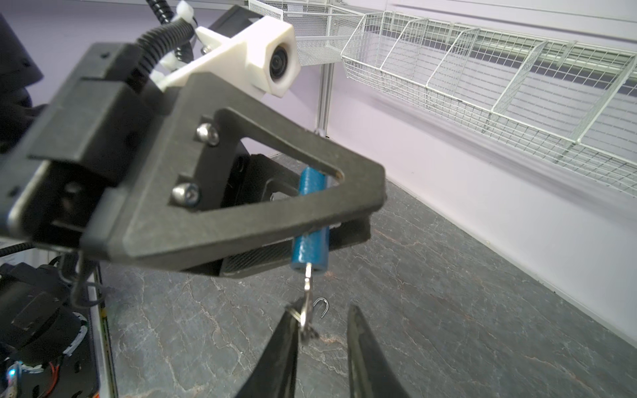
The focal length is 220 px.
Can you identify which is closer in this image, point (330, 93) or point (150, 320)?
point (150, 320)

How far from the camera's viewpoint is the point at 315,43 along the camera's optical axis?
535 mm

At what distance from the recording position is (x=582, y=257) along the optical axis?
1.506 feet

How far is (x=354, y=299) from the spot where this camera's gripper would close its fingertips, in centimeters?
36.6

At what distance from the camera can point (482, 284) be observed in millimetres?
476

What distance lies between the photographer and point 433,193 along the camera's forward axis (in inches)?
25.79

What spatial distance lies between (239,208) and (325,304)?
395 mm

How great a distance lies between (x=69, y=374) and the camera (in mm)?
305

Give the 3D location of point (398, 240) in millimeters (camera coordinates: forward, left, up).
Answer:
(543, -186, -111)

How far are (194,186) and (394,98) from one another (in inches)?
27.13

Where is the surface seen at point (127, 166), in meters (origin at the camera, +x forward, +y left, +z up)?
(0.070, 0.061, 0.007)

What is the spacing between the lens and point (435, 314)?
42.0 cm

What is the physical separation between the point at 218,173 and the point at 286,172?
50 mm

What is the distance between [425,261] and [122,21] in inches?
30.03

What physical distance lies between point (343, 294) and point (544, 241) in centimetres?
46.4

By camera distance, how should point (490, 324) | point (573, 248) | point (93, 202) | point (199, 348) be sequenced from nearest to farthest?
1. point (93, 202)
2. point (199, 348)
3. point (490, 324)
4. point (573, 248)

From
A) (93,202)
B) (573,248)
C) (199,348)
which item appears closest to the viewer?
(93,202)

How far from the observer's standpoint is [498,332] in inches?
16.09

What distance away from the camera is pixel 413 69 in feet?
1.854

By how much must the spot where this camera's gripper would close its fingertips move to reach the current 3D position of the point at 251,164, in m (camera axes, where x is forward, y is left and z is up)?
(0.036, 0.040, 0.065)

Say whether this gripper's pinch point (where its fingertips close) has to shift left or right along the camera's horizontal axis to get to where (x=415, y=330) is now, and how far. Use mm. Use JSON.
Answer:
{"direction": "right", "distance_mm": 167}

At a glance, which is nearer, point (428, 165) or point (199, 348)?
point (199, 348)

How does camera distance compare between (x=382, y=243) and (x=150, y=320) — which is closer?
(x=150, y=320)

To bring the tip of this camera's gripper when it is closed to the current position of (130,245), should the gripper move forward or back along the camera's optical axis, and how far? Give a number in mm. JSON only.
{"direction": "back", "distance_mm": 35}

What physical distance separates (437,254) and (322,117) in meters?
0.604

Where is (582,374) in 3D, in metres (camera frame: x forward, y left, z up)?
(0.372, -0.434, -0.287)

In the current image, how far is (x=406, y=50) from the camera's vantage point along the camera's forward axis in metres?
0.562
